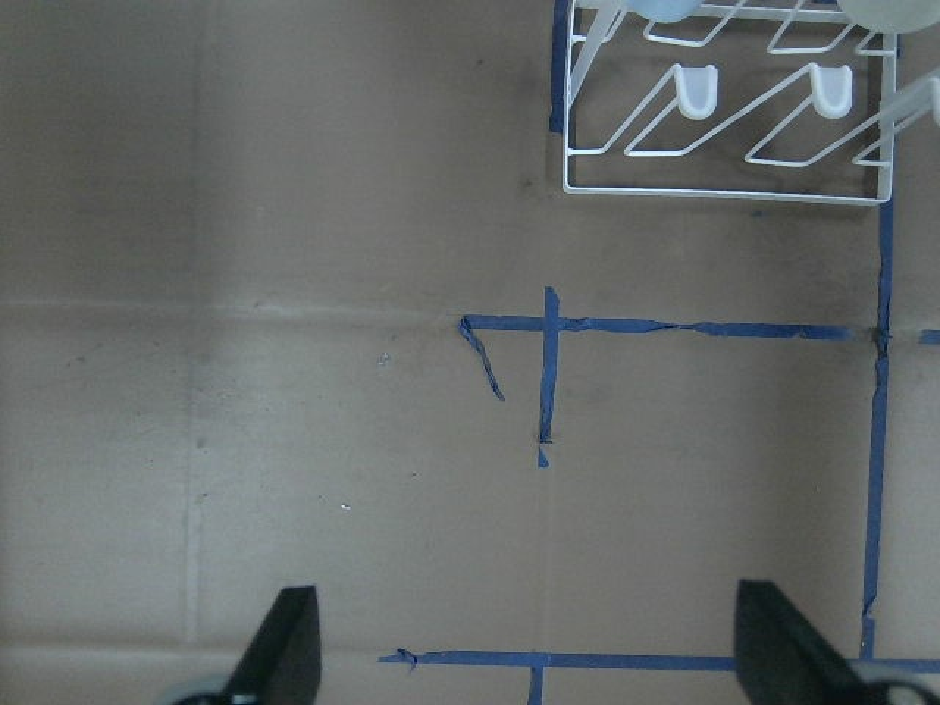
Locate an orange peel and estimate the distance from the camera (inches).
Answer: no orange peel visible
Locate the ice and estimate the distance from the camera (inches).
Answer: not visible
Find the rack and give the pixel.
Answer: 727,190
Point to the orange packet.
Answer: orange packet not visible
